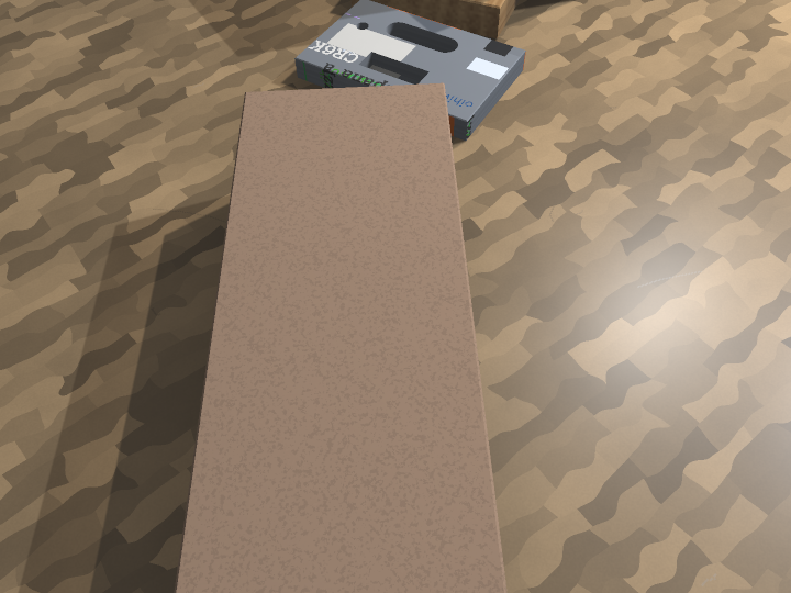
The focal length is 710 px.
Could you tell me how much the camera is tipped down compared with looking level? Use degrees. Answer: Roughly 54°.
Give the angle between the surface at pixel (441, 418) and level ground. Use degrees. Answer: Roughly 0°.
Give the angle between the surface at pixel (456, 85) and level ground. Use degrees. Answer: Roughly 0°.
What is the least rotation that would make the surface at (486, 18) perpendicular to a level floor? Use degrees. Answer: Roughly 0°.
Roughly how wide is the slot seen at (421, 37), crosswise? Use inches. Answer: Roughly 0.5 inches.
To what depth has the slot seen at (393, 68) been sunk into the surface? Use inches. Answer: Roughly 0.3 inches.
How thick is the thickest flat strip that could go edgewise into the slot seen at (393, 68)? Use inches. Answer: Roughly 0.5 inches.
